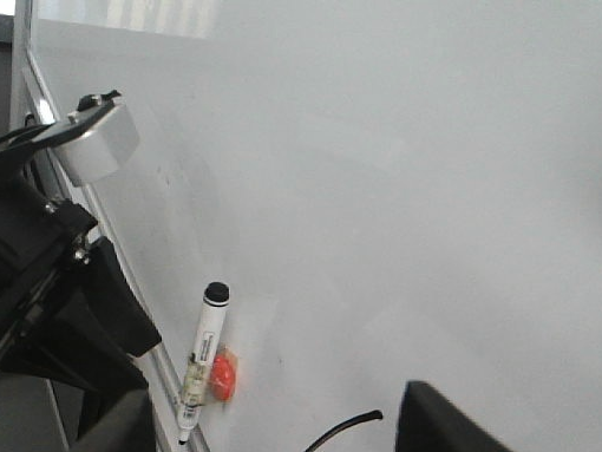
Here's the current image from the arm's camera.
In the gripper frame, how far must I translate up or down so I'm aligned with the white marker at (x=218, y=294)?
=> 5.7 cm down
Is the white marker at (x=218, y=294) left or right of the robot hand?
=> left
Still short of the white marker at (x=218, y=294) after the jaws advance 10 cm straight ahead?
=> yes
